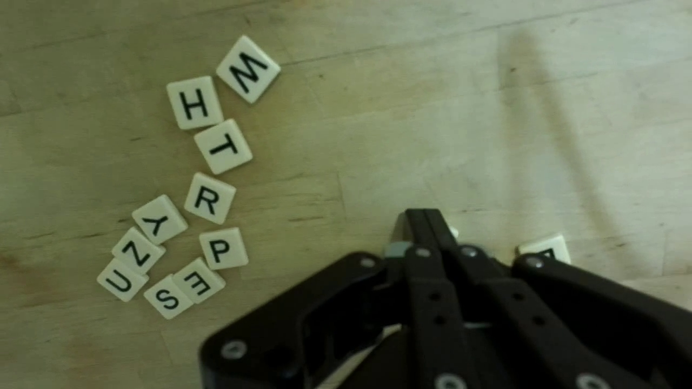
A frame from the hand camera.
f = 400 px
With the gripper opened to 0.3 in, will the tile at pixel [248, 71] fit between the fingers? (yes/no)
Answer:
no
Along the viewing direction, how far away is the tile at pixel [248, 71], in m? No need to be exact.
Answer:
Approximately 0.15 m.
